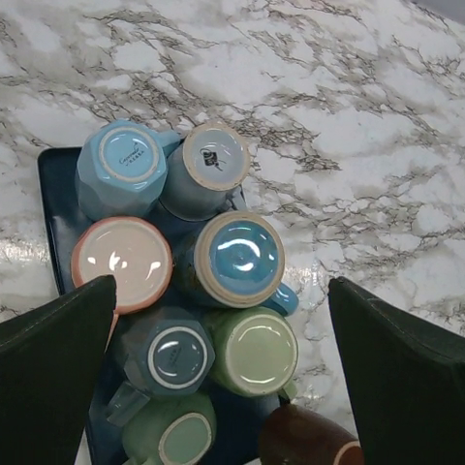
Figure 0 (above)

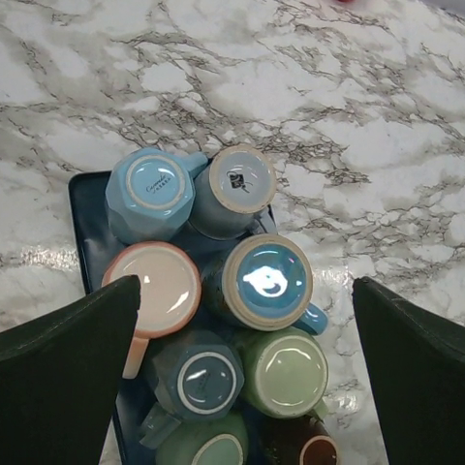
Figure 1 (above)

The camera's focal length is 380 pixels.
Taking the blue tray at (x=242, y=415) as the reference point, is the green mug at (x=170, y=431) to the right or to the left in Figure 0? left
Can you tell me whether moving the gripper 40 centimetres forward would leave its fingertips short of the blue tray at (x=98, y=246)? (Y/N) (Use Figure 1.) N
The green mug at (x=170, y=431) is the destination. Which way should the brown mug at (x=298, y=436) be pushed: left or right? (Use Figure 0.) left
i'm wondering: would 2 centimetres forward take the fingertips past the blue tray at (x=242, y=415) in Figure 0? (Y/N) N
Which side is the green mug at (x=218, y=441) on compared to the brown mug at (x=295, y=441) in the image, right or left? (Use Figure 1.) left
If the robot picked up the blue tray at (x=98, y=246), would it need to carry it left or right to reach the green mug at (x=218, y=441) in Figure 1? right
